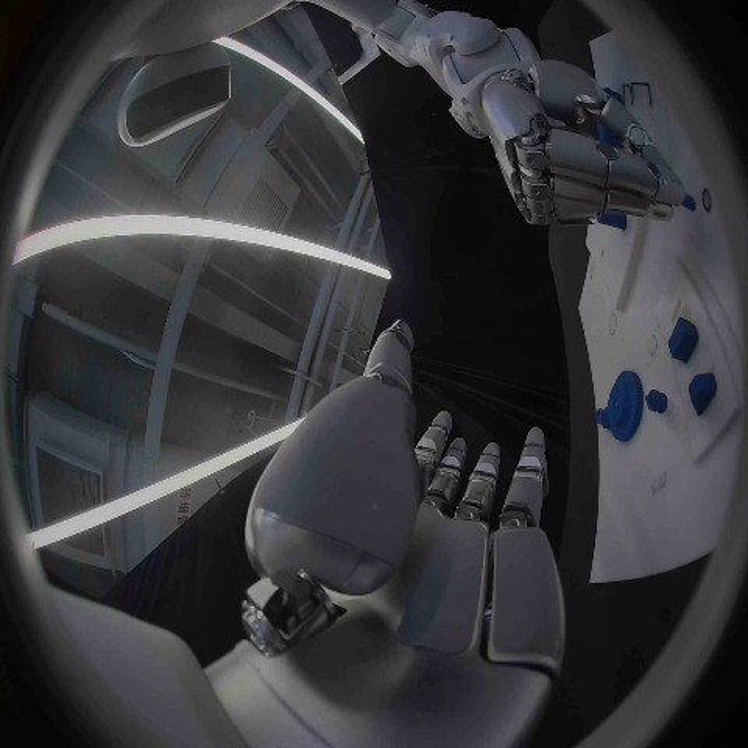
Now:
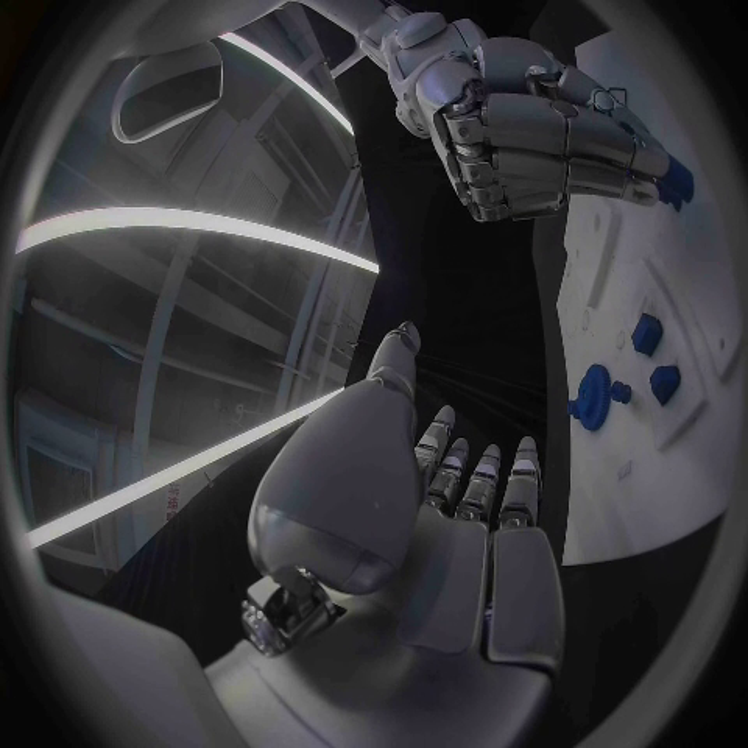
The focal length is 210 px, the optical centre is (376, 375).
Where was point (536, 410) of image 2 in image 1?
[553, 416]
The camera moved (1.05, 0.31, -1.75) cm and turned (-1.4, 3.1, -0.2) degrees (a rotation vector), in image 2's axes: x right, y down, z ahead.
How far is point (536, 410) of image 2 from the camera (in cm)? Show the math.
In image 1: (553, 416)
Lens distortion: too large to triangulate
Depth ≈ 83.5 cm
